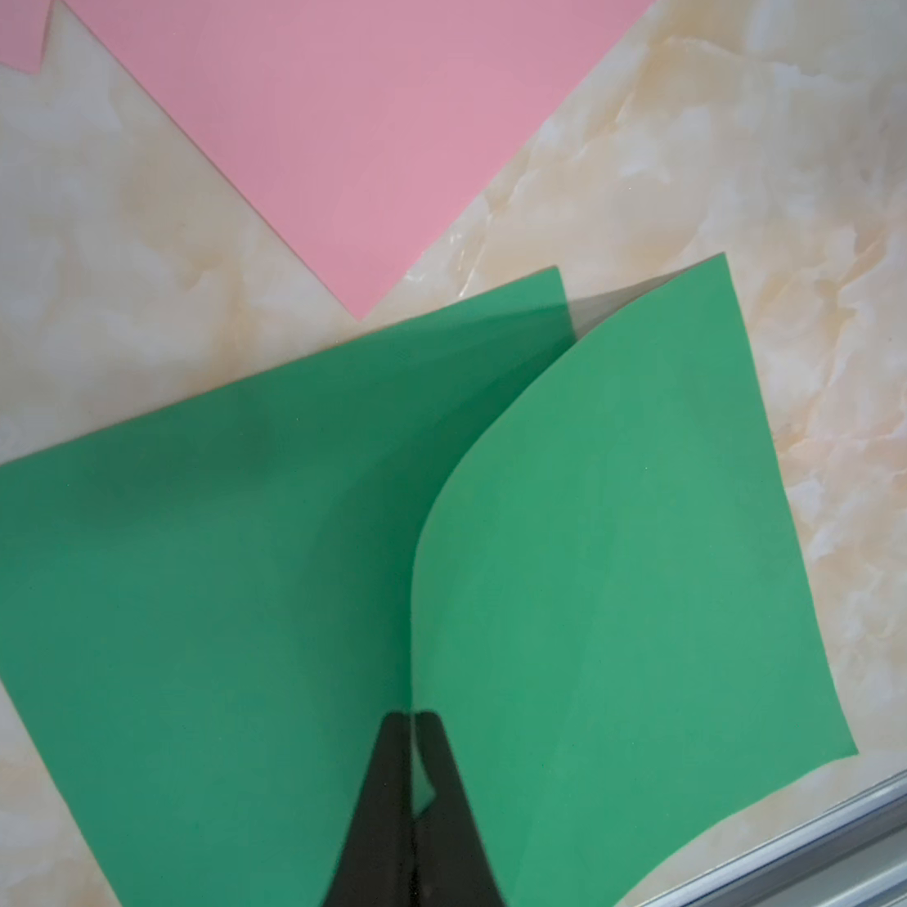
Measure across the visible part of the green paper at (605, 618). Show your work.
True size ≈ 16.3 cm
Edge pixels: (542, 375), (668, 856)
Size in pixels = sqrt((668 - 542)^2 + (856 - 375)^2) = 497 px
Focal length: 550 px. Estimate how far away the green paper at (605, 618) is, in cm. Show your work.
Depth = focal length * true size / size in pixels = 550 * 16.3 / 497 = 18.0 cm
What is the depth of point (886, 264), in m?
0.186
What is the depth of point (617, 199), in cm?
16.6
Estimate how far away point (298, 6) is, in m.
0.143
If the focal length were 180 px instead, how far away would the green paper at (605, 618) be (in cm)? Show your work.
Depth = focal length * true size / size in pixels = 180 * 16.3 / 497 = 5.9 cm
